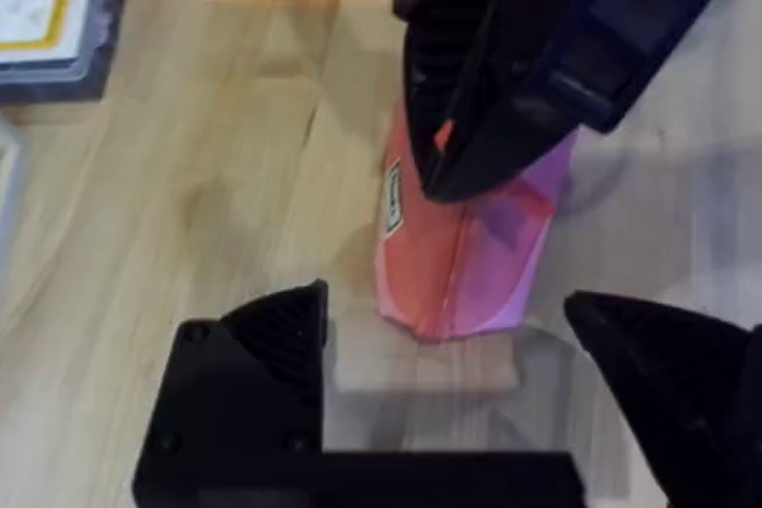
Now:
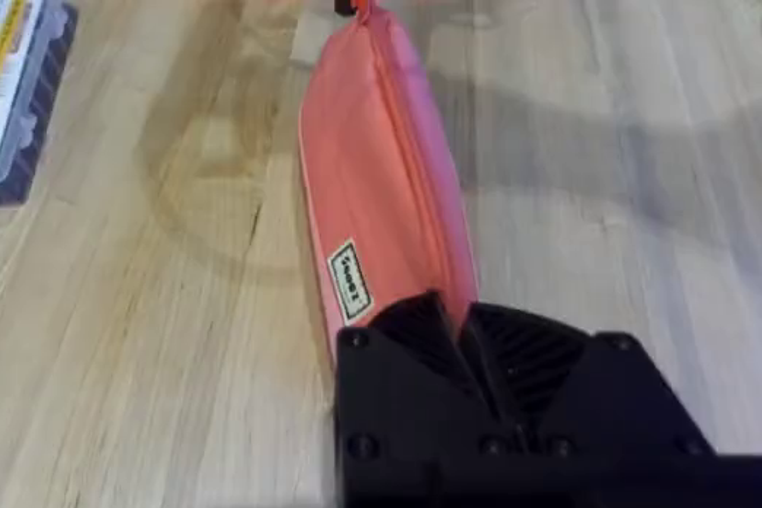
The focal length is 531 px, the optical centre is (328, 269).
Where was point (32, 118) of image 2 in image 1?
[107, 16]
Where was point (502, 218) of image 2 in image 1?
hidden
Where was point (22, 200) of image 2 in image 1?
[100, 97]
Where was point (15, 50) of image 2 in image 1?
out of view
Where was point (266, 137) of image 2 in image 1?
[323, 38]
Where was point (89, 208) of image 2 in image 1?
[159, 105]
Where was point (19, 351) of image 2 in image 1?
[101, 235]
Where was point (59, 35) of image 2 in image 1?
out of view
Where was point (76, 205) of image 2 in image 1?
[147, 102]
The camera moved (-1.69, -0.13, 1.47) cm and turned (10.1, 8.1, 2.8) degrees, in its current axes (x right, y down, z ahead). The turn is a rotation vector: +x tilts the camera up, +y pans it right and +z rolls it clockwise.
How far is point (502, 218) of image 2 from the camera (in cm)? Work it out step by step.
In image 1: hidden, so can't triangulate
Depth ≈ 32.7 cm
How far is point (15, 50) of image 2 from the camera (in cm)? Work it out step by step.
In image 1: out of view, so can't triangulate
Depth ≈ 35.4 cm
